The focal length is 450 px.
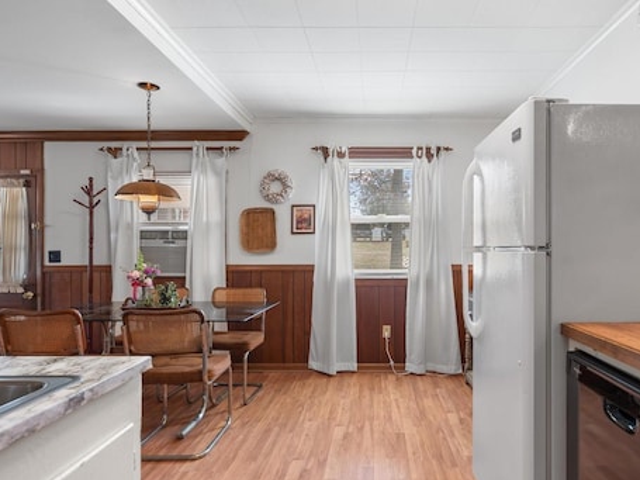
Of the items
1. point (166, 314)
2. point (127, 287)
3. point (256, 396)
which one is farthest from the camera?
point (127, 287)

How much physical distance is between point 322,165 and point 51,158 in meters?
2.71

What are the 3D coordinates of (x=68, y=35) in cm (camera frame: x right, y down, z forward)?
(-133, -109, 262)

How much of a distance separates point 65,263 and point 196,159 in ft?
5.54

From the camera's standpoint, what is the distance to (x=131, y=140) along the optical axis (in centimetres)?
472

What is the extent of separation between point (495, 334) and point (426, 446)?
121 centimetres

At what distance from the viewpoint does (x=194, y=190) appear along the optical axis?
4.51 m

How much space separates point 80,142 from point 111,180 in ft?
1.76

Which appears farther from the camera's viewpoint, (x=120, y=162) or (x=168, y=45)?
(x=120, y=162)

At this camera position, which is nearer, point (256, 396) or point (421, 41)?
point (421, 41)

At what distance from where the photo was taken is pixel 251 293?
3929 mm

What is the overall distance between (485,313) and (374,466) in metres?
1.12

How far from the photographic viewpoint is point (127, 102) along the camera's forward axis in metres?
3.75

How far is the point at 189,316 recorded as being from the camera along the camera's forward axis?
2704 millimetres

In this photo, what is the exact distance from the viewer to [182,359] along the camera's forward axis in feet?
10.1

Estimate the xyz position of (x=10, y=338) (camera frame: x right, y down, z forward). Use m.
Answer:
(-1.73, 0.56, 2.78)

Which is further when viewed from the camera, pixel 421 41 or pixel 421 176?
pixel 421 176

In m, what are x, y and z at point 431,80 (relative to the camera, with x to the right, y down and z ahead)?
(0.84, -1.19, 3.34)

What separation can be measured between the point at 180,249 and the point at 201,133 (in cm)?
116

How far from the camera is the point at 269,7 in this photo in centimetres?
244

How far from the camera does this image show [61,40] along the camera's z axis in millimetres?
2685

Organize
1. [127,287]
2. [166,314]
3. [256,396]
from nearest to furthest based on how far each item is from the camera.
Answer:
[166,314], [256,396], [127,287]

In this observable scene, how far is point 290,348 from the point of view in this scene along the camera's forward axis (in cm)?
443
